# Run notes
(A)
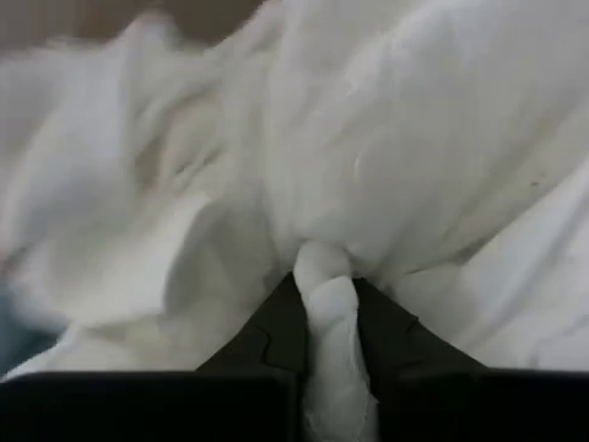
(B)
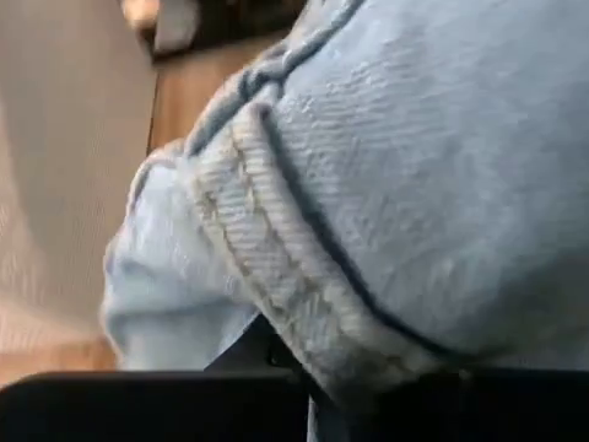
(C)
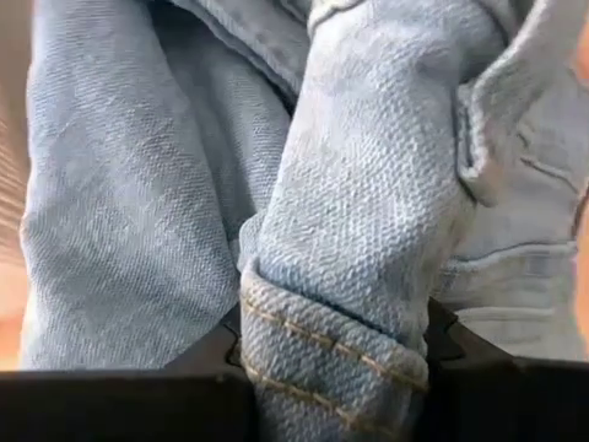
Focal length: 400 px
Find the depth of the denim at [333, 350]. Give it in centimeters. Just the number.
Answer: 6.0
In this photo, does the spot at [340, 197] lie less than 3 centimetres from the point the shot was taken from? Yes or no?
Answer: No.
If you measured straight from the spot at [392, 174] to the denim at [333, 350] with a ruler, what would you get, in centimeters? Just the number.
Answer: 3.2
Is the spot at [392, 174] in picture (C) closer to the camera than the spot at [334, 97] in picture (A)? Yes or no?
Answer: Yes.
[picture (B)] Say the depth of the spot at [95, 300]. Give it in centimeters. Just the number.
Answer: 29.7
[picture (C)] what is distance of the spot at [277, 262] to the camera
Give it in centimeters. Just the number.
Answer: 6.9
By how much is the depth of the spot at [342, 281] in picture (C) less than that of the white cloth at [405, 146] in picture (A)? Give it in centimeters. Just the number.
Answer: 4.4
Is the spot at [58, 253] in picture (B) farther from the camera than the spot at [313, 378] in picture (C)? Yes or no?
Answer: Yes.
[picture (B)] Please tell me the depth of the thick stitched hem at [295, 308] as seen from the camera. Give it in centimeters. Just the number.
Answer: 7.5
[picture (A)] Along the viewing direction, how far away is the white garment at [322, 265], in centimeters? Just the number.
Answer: 10.0
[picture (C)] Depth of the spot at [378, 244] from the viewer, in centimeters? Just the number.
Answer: 6.7
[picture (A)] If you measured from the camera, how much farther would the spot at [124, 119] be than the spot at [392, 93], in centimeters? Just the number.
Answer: 2.6
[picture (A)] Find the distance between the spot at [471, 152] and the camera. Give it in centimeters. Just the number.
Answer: 11.1
